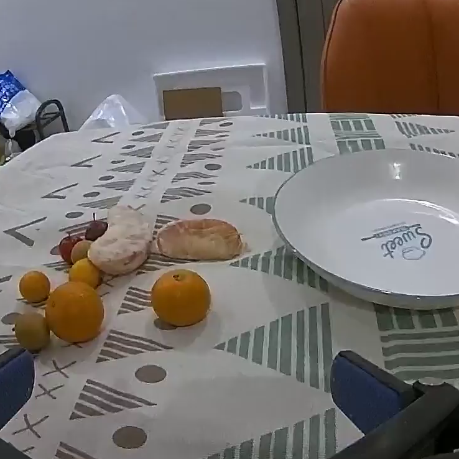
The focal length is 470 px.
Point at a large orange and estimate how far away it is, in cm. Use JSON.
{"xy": [74, 309], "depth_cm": 29.8}
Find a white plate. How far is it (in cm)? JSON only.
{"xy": [400, 227], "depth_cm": 34.6}
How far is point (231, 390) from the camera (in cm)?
25.5
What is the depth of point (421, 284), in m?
0.289
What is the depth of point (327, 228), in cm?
35.9
